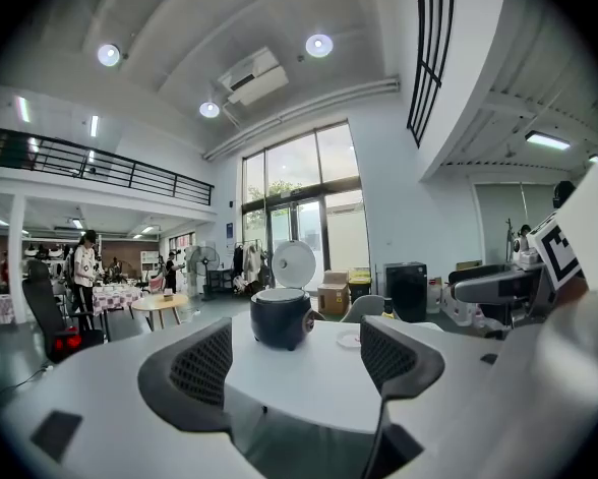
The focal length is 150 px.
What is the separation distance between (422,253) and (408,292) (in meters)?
1.31

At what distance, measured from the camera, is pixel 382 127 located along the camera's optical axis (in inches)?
134.16

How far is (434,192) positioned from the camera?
2.84 m

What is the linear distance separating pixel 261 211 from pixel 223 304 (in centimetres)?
318.8

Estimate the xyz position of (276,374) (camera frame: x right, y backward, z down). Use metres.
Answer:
(-0.087, -0.456, 0.497)

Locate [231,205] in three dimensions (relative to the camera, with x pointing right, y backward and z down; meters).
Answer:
(-2.486, -5.406, -1.245)

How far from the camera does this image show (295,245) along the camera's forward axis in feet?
2.96

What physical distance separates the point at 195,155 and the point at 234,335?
289.53 inches

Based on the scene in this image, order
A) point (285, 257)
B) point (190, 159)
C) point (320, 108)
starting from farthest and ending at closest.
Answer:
point (190, 159), point (320, 108), point (285, 257)

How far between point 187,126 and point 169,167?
6.069 ft

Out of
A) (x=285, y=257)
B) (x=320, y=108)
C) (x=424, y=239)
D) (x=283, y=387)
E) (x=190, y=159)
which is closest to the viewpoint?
(x=283, y=387)

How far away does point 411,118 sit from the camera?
2686 millimetres

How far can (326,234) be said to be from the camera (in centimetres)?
420.4

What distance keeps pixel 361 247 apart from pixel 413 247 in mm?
1251

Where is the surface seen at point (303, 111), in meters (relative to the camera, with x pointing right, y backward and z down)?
(0.124, -3.995, -3.938)

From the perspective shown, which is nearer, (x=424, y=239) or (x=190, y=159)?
(x=424, y=239)

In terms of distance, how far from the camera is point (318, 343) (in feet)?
2.15

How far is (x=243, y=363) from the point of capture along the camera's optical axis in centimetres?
51.9

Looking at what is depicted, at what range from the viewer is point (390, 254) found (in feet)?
10.66

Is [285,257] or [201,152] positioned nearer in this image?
[285,257]

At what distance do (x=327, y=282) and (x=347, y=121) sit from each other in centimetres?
481.2

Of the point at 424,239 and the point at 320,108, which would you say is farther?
the point at 320,108

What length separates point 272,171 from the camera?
17.076 ft
